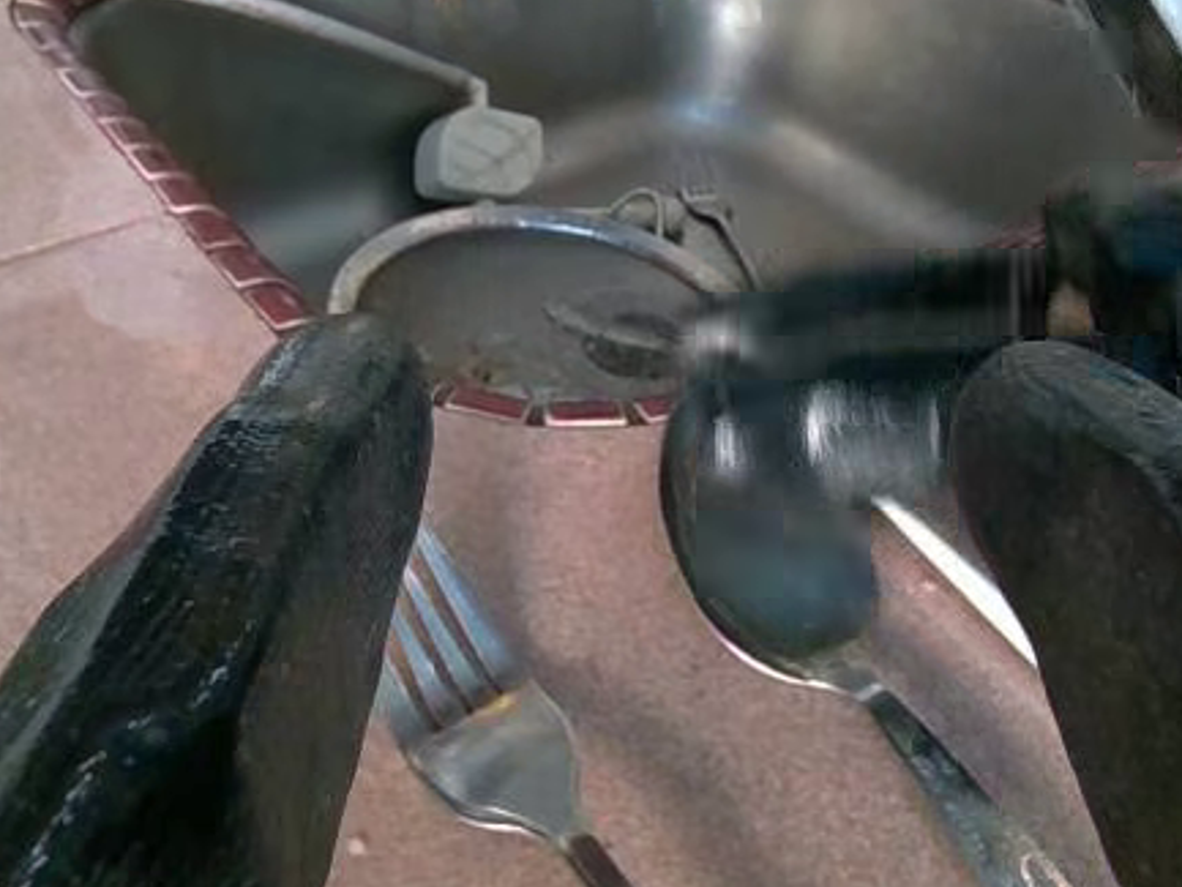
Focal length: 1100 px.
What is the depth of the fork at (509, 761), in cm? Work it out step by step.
Actual span ≈ 2.1 cm
Opposite edges: (452, 803), (565, 722)
Span in the image = sqrt((565 - 452)^2 + (803 - 722)^2) = 139 px
Depth = focal length * actual span / span in the image = 1100 * 2.1 / 139 = 16.6 cm
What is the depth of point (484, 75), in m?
0.57
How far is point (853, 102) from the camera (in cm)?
61.8
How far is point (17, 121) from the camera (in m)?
0.32
